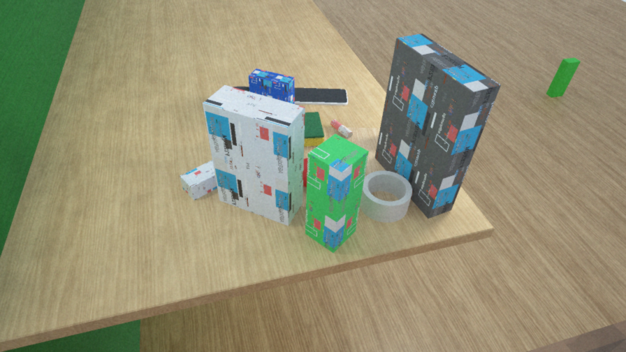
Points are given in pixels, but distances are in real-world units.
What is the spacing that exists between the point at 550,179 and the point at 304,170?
2.00 meters

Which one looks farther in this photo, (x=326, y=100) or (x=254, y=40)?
(x=254, y=40)

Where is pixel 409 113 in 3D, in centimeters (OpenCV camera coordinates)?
(18.3, -11.8, 75.7)

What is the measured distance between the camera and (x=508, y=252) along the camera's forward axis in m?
1.88

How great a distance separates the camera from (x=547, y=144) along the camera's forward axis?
2.52m

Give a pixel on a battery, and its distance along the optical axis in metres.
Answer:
[341, 128], 0.980 metres

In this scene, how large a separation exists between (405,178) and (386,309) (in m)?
0.99

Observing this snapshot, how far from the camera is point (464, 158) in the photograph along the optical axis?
70.8 cm

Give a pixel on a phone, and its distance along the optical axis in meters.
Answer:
(320, 96), 1.100 meters

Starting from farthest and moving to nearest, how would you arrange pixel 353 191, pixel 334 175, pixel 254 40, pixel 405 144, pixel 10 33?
pixel 254 40
pixel 10 33
pixel 405 144
pixel 353 191
pixel 334 175

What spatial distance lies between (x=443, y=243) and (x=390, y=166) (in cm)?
19.9

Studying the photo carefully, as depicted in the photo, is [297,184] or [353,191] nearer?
[353,191]

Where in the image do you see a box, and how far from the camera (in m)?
(334,191), 0.627 m

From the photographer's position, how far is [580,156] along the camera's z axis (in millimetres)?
2442

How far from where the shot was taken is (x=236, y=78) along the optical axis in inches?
46.20

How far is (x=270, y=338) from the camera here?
154.0 cm

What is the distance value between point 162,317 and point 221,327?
9.59 inches

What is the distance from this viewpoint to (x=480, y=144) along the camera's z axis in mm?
2494

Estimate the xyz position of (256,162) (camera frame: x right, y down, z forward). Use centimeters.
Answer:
(-9.8, -2.3, 69.1)

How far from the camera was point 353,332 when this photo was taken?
1570mm
